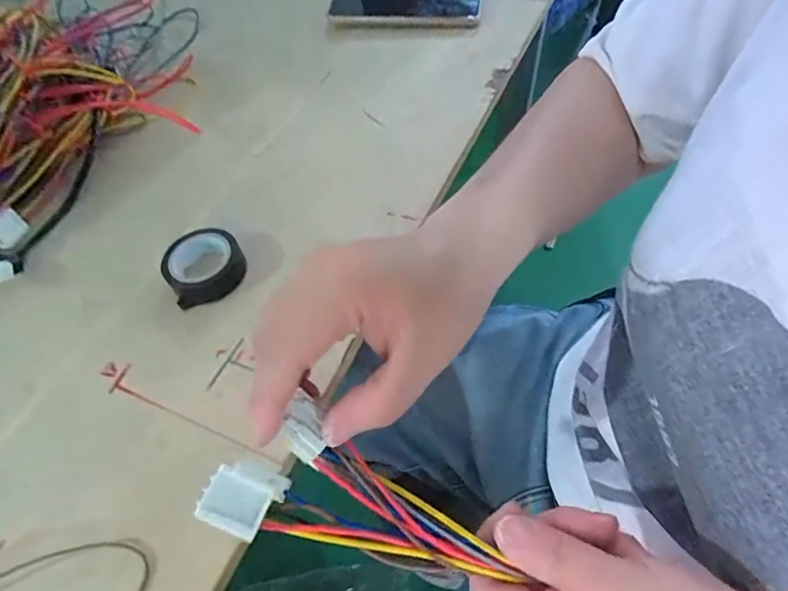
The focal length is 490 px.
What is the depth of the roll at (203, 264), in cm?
35.3
